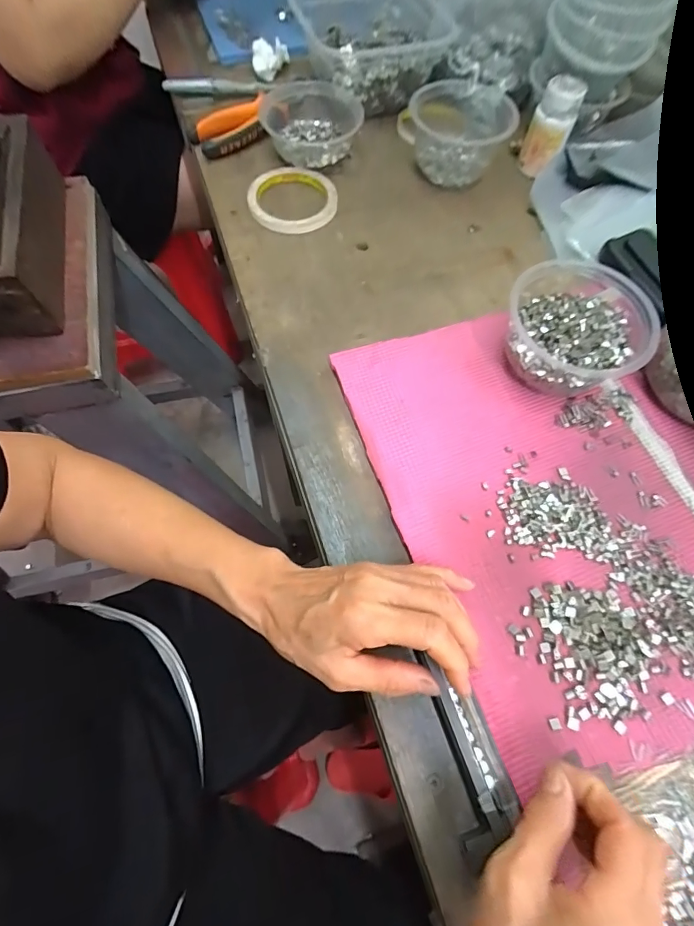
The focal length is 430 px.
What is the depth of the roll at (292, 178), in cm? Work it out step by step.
Edge pixels: (246, 201), (338, 201)
Real size ≈ 10.2 cm
Apparent size = 338 − 246 = 92 px
Depth = focal length × real size ÷ apparent size = 430 × 10.2 ÷ 92 = 47.7 cm
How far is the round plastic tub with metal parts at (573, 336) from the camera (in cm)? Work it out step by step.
Edge pixels: (506, 328), (661, 328)
Real size ≈ 13.3 cm
Apparent size = 661 − 506 = 155 px
Depth = focal length × real size ÷ apparent size = 430 × 13.3 ÷ 155 = 36.9 cm
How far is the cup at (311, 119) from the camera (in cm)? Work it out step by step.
Edge pixels: (259, 120), (364, 120)
Real size ≈ 12.3 cm
Apparent size = 364 − 259 = 105 px
Depth = focal length × real size ÷ apparent size = 430 × 12.3 ÷ 105 = 50.4 cm
